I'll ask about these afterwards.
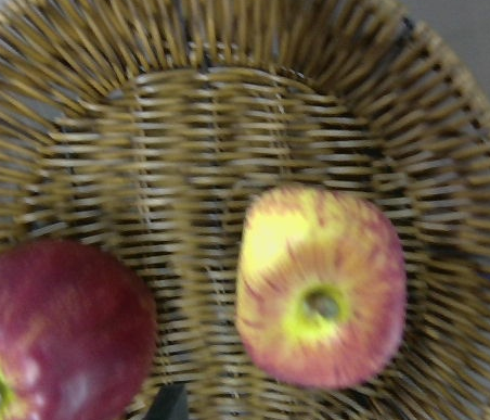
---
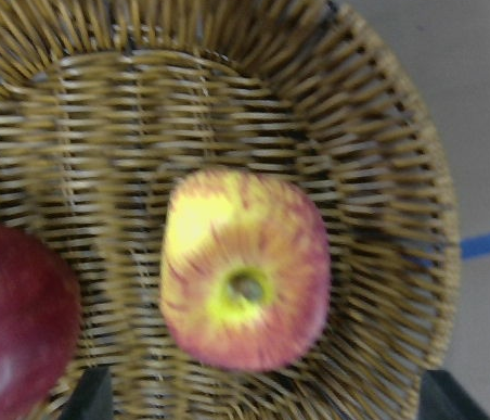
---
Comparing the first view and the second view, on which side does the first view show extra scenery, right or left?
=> Left
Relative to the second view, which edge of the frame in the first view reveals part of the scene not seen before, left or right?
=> Left
